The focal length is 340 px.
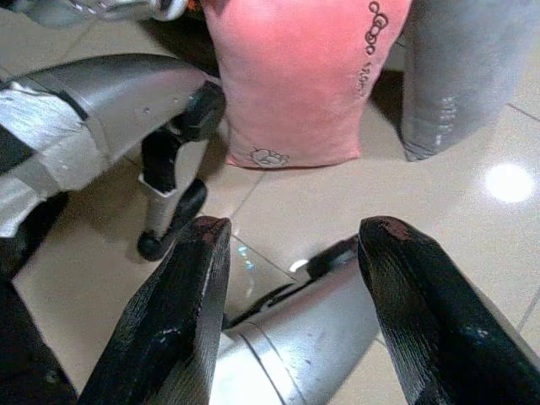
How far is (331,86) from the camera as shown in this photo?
0.473 metres

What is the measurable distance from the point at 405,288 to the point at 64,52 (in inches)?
38.54

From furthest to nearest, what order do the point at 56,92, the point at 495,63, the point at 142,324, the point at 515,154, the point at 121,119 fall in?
the point at 515,154
the point at 495,63
the point at 121,119
the point at 56,92
the point at 142,324

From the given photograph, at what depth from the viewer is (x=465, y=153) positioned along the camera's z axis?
0.683 meters

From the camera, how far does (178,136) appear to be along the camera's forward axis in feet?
1.532

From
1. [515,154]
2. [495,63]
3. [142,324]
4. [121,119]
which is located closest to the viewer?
[142,324]

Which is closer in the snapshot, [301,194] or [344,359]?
[344,359]

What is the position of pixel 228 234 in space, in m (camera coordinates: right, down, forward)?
(-0.011, 0.010, 0.097)

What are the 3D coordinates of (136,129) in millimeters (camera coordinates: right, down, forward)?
(-140, -73, 364)

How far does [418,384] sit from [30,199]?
29.3 cm

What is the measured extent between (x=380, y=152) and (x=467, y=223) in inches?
8.24

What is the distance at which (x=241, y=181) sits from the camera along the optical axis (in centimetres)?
70.5

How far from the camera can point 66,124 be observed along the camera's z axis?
0.925ft

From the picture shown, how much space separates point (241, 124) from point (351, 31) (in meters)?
0.208

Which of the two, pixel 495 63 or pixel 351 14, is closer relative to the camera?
pixel 351 14

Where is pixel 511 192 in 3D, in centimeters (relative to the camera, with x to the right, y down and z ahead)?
(46.9, -1.1, 66.2)

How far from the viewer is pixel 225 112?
53.9 cm

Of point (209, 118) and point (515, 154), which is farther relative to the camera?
point (515, 154)

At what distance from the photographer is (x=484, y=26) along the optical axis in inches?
17.72

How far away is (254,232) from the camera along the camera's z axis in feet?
2.235

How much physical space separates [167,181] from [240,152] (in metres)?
0.153

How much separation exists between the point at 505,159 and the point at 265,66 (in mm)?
537

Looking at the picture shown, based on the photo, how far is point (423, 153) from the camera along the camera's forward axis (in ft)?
2.198
